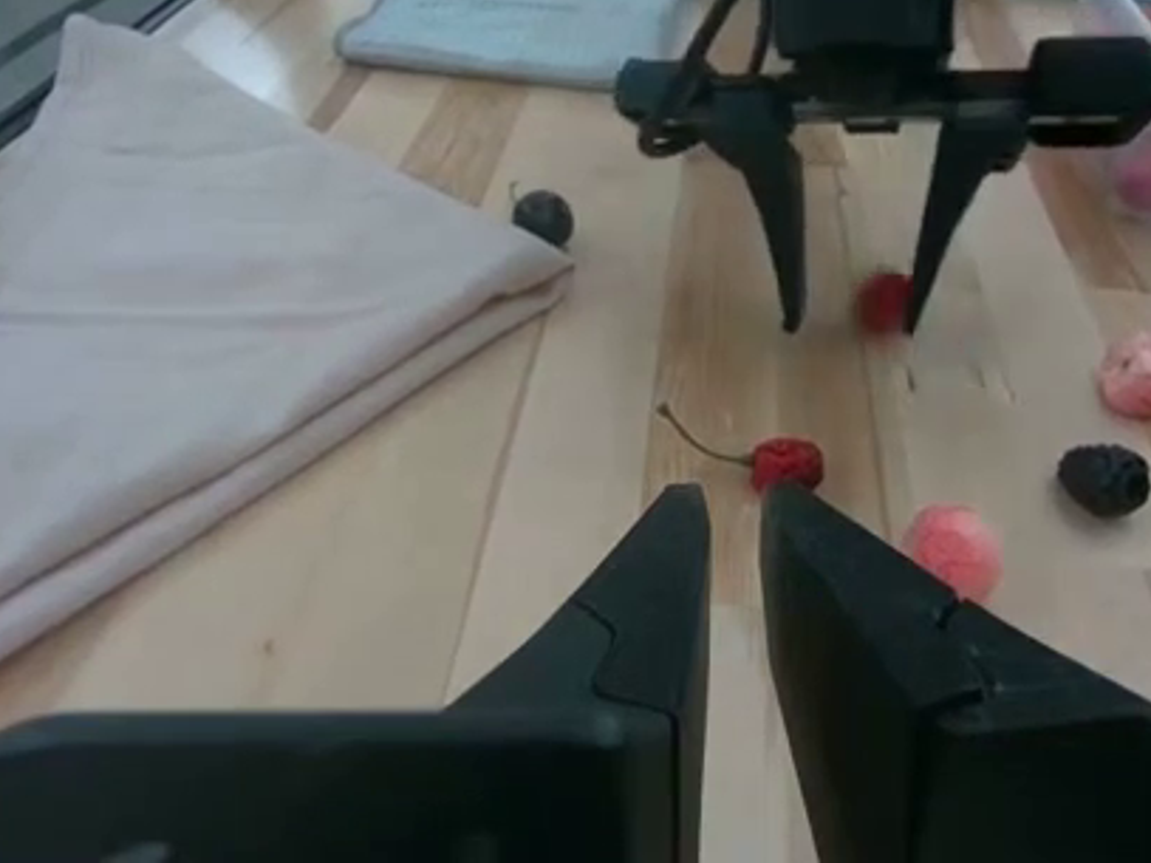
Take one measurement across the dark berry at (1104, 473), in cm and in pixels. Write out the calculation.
Actual span ≈ 2.2 cm
Edges: (1104, 445), (1104, 516)
Span in pixels = 516 - 445 = 71 px
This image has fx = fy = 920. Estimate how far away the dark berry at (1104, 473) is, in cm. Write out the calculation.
Depth = focal length × actual span / span in pixels = 920 × 2.2 / 71 = 28.5 cm
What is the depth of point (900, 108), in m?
0.30
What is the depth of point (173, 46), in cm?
47.9
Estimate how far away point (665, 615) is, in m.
0.07
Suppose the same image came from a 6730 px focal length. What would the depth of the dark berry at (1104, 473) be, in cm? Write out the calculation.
Depth = focal length × actual span / span in pixels = 6730 × 2.2 / 71 = 208.5 cm
